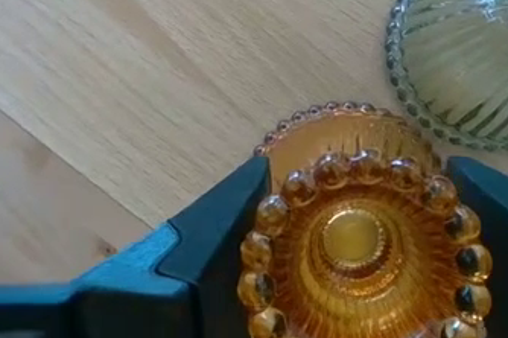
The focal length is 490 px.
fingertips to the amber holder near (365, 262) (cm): 3.1
